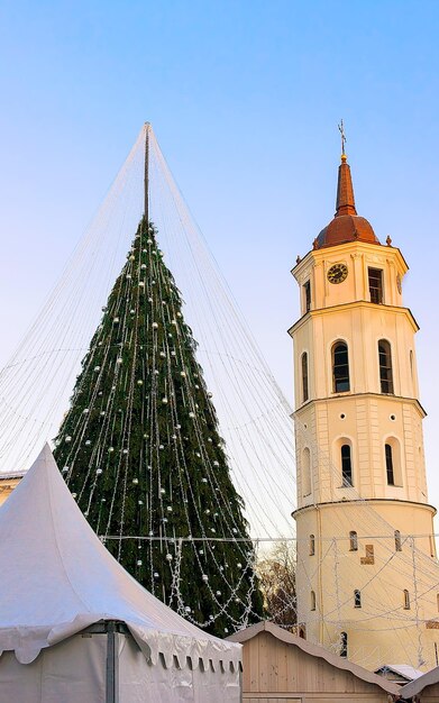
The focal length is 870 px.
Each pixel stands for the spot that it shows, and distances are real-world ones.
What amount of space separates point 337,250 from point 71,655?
3279cm

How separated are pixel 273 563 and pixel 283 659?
1705 inches

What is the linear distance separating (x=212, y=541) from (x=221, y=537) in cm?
44

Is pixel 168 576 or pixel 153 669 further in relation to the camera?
pixel 168 576

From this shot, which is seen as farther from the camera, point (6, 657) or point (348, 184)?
point (348, 184)

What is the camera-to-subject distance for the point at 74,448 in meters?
21.8

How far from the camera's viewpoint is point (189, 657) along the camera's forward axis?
11.4 meters

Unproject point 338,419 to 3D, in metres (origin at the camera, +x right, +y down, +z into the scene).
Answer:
(5.10, 2.91, 37.41)

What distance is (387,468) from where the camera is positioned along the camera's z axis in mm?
36594

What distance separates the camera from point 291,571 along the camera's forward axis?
58188 millimetres

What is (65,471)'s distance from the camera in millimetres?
21266

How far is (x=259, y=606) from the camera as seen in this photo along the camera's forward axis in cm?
2200

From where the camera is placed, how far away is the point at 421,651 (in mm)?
33344

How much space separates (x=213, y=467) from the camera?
22094 mm

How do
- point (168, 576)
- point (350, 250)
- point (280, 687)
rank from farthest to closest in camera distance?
point (350, 250)
point (168, 576)
point (280, 687)

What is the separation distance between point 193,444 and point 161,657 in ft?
37.1

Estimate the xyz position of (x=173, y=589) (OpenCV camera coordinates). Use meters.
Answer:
(-1.07, 5.50, 20.23)

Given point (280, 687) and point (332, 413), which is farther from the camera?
point (332, 413)

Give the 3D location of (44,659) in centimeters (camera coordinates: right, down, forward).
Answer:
(-193, 339, 962)

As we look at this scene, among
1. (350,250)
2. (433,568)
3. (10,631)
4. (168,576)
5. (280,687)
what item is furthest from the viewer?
(350,250)

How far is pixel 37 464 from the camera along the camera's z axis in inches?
514

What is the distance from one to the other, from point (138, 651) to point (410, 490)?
91.1ft

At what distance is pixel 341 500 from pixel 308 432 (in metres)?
3.92
